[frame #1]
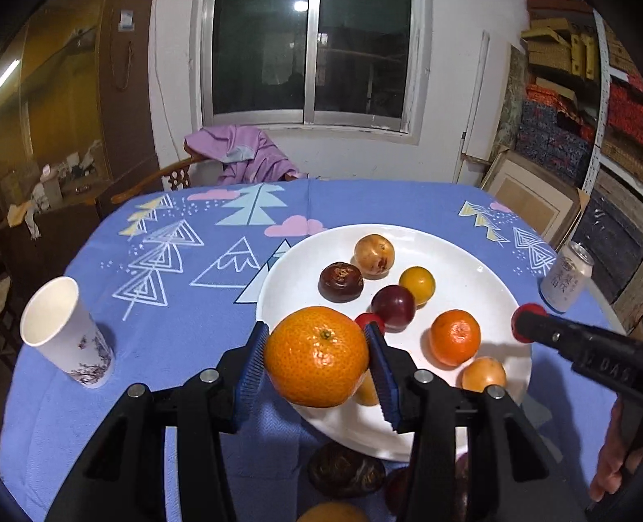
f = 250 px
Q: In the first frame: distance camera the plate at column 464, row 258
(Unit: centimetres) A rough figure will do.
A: around 27 cm
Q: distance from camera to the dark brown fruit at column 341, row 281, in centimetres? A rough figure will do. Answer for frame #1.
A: around 23 cm
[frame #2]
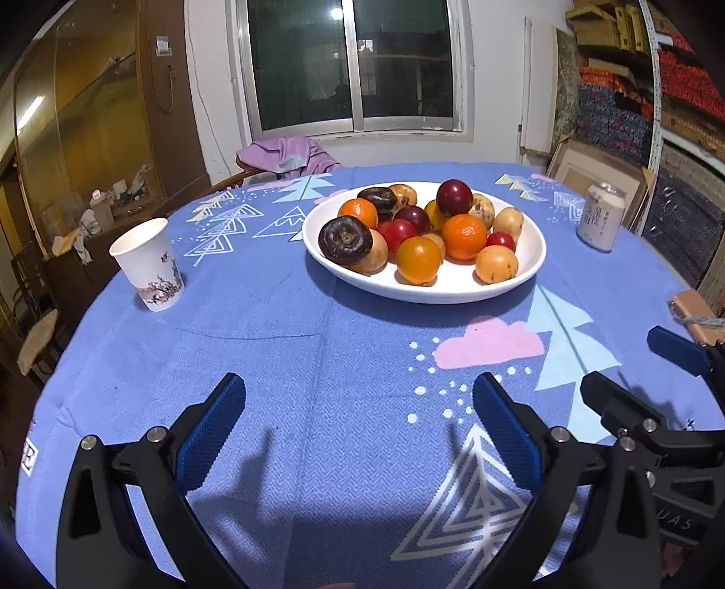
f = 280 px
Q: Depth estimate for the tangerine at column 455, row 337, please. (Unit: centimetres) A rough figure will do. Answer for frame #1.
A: around 17 cm
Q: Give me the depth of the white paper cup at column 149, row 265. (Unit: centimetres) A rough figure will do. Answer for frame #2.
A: around 21 cm
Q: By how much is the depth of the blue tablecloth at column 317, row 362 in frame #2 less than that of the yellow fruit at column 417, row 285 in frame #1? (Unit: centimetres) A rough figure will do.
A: 3 cm
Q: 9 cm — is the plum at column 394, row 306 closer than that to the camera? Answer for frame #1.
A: no
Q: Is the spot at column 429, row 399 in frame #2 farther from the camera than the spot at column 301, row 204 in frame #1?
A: no
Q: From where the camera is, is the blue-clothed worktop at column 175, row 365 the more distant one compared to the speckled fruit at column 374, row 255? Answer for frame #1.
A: no
